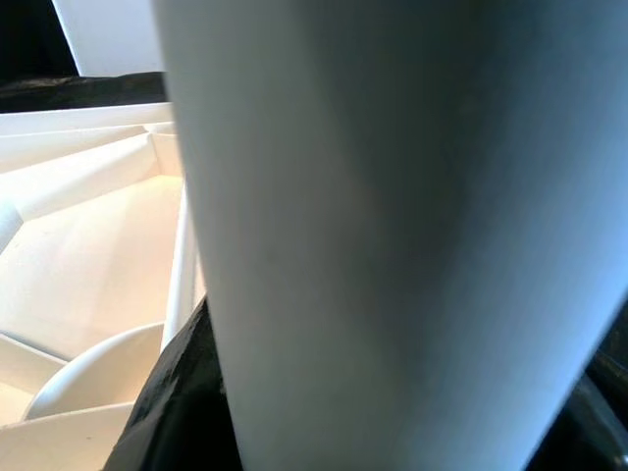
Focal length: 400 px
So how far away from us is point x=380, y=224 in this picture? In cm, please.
4.5 centimeters
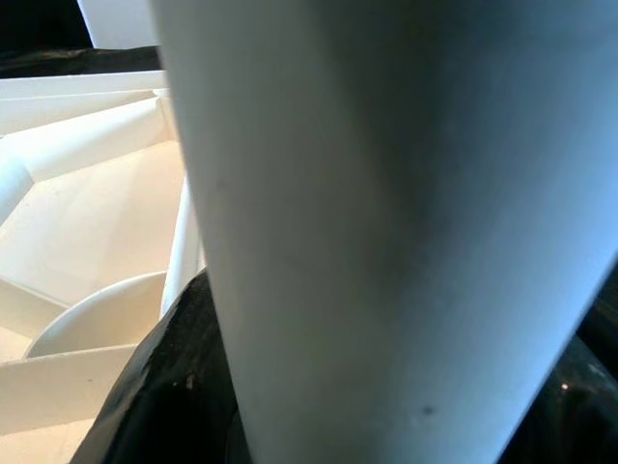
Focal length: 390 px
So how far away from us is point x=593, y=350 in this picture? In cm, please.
6.1 centimeters
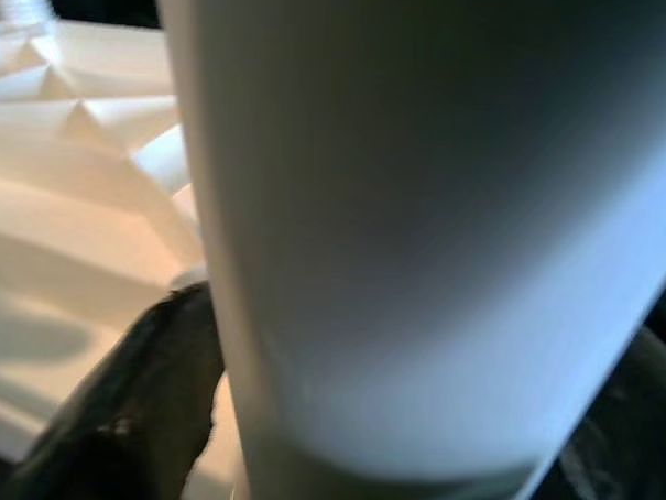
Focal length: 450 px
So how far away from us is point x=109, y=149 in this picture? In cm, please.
21.5 centimeters
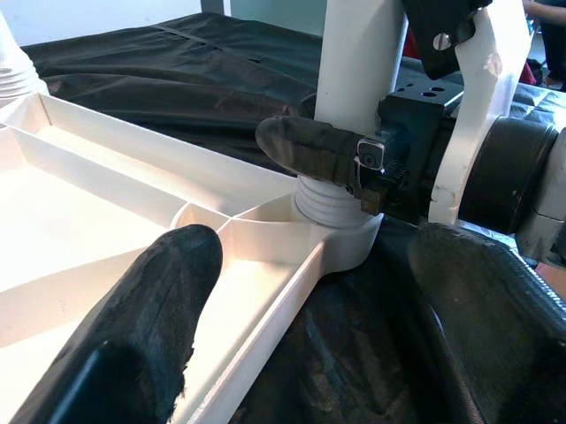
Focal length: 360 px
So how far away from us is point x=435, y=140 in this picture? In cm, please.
14.4 centimeters
